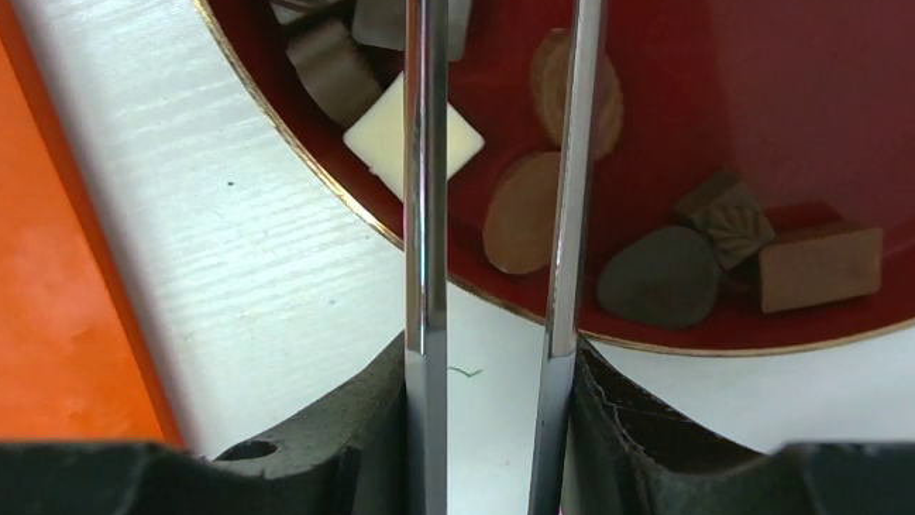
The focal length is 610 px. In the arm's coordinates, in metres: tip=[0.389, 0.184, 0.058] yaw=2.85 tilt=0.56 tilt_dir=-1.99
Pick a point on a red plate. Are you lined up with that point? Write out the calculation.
Red plate: pixel (853, 61)
Going straight down, the gripper lands at: (484, 301)
Gap right in the picture ≈ 0.107 m
Gap up in the picture ≈ 0.064 m
Picture right, in the arm's axes = (cos(yaw), sin(yaw)) = (cos(2.85), sin(2.85)) = (-0.958, 0.287)
Picture up, in the arm's axes = (-sin(yaw), cos(yaw)) = (-0.287, -0.958)
Move = gap right × picture right + gap up × picture up = 0.107 × (-0.958, 0.287) + 0.064 × (-0.287, -0.958) = (-0.121, -0.031) m
New position = tip + move = (0.389, 0.184) + (-0.121, -0.031) = (0.268, 0.153) m
Distance to move = √((-0.121)² + (-0.031)²) = 0.125 m
Lined up (within 0.02 m)? 0.125 ≥ 0.02, so no
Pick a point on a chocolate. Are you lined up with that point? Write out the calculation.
Chocolate: pixel (659, 280)
Going straight down, the gripper lands at: (484, 301)
Gap right in the picture ≈ 0.050 m
Gap up in the picture ≈ 0.004 m
Picture right, in the arm's axes = (cos(yaw), sin(yaw)) = (cos(2.85), sin(2.85)) = (-0.958, 0.287)
Picture up, in the arm's axes = (-sin(yaw), cos(yaw)) = (-0.287, -0.958)
Move = gap right × picture right + gap up × picture up = 0.050 × (-0.958, 0.287) + 0.004 × (-0.287, -0.958) = (-0.049, 0.011) m
New position = tip + move = (0.389, 0.184) + (-0.049, 0.011) = (0.340, 0.195) m
Distance to move = √((-0.049)² + 0.011²) = 0.050 m
Lined up (within 0.02 m)? 0.050 ≥ 0.02, so no
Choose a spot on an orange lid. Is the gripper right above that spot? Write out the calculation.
Orange lid: pixel (23, 350)
Going straight down, the gripper lands at: (484, 301)
Gap right in the picture ≈ -0.146 m
Gap up in the picture ≈ -0.025 m
Picture right, in the arm's axes = (cos(yaw), sin(yaw)) = (cos(2.85), sin(2.85)) = (-0.958, 0.287)
Picture up, in the arm's axes = (-sin(yaw), cos(yaw)) = (-0.287, -0.958)
Move = gap right × picture right + gap up × picture up = -0.146 × (-0.958, 0.287) + (-0.025) × (-0.287, -0.958) = (0.147, -0.018) m
New position = tip + move = (0.389, 0.184) + (0.147, -0.018) = (0.536, 0.166) m
Distance to move = √(0.147² + (-0.018)²) = 0.148 m
Lined up (within 0.02 m)? 0.148 ≥ 0.02, so no
